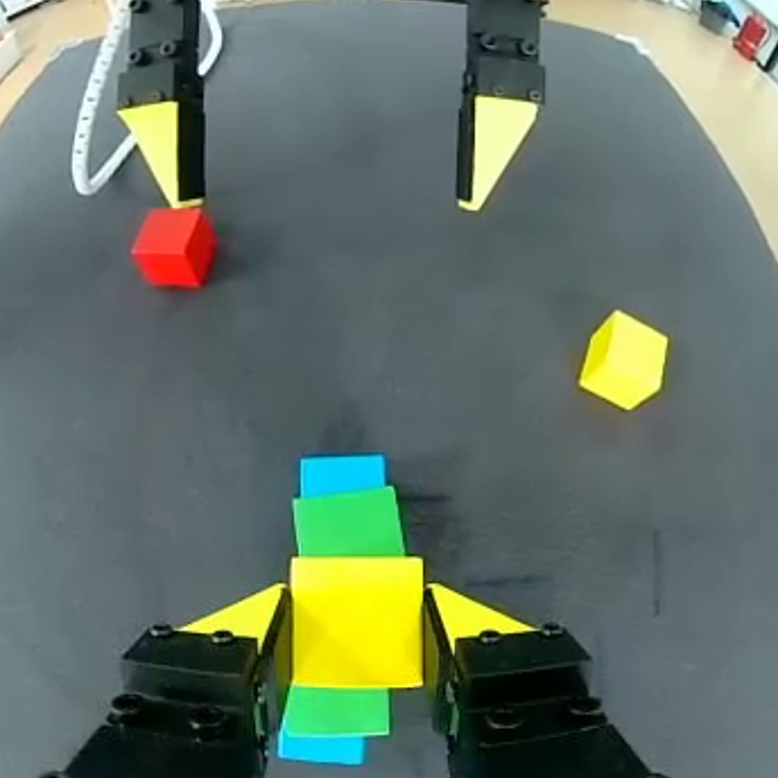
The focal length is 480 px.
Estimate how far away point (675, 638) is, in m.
0.17
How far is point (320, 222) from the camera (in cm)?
24.3
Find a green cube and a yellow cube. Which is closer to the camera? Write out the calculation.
Green cube: at (356, 523), depth ≈ 13.4 cm
Yellow cube: at (623, 372), depth ≈ 19.2 cm
Comparison: 13.4 < 19.2
Closer: green cube
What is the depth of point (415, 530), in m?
0.19
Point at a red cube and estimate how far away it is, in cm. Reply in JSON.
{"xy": [175, 240], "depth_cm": 20.4}
